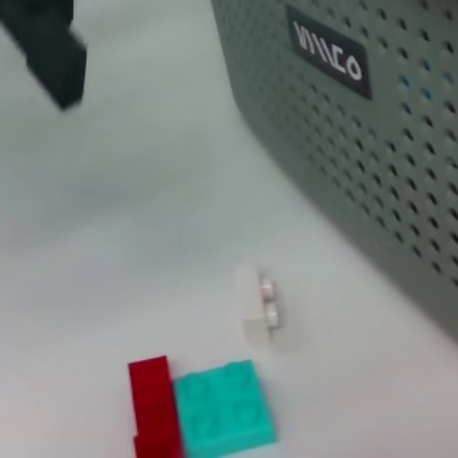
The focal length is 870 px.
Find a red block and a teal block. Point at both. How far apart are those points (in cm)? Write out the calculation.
Red block: pixel (151, 409), depth ≈ 32.2 cm
Teal block: pixel (225, 409), depth ≈ 31.5 cm
Offset across the image ≈ 2.6 cm
Depth offset = 32.2 − 31.5 = 0.7 cm
Total distance = √(offset across the image² + depth offset²) = √(2.6² + 0.7²) = 2.7 cm
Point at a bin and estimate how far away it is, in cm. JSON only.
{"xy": [409, 98], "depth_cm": 27.9}
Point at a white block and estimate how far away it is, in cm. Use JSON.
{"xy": [257, 304], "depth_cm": 34.8}
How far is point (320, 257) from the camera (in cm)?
38.1
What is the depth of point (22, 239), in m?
0.444
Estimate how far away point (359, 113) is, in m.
0.315
